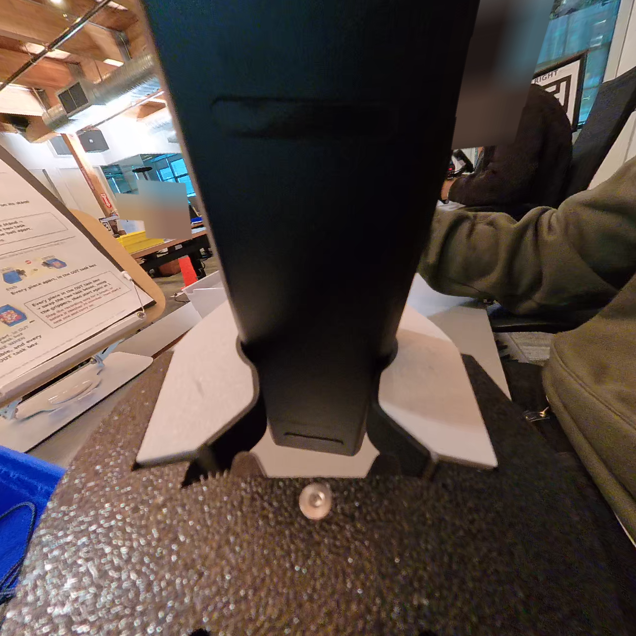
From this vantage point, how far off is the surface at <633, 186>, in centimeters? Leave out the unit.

27

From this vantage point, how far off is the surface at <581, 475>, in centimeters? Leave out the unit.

22

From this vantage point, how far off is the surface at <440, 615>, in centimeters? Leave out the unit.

4

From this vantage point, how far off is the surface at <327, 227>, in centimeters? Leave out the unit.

6

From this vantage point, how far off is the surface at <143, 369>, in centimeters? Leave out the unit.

49

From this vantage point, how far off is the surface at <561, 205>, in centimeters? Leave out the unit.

35

